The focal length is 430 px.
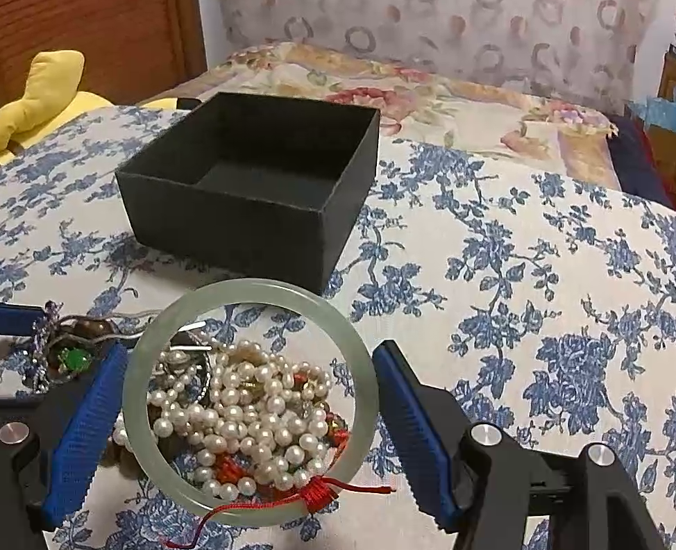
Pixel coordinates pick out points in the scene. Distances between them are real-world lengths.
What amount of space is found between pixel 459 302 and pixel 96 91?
1.12 m

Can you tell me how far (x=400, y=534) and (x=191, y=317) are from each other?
0.12m

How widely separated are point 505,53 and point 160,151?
2.02 metres

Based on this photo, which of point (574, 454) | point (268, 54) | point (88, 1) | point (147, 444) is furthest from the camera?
point (268, 54)

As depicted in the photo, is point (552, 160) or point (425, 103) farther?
point (425, 103)

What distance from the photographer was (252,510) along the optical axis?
0.10m

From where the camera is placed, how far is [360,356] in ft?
0.38

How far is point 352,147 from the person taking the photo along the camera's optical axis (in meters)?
0.29

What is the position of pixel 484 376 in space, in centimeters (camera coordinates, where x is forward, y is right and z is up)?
(19.7, 7.2, -4.9)

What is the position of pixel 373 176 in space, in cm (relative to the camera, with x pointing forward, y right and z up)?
(30.3, 2.7, 7.0)

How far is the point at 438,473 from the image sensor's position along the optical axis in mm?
73

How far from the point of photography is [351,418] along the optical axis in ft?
0.60

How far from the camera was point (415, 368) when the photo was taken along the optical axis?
0.660 feet

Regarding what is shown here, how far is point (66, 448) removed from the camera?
0.06 metres

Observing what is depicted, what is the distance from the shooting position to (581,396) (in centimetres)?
18.7

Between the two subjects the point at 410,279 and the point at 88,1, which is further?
the point at 88,1

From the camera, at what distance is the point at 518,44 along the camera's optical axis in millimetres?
1699

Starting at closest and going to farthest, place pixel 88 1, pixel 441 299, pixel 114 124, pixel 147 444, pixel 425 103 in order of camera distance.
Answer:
pixel 147 444 → pixel 441 299 → pixel 114 124 → pixel 88 1 → pixel 425 103

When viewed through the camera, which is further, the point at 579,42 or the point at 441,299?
the point at 579,42

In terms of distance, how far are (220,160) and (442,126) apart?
0.86 m

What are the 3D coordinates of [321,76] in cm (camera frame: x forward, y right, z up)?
(127.7, -3.3, 63.3)

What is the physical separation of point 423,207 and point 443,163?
6.5 cm

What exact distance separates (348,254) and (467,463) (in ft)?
0.61
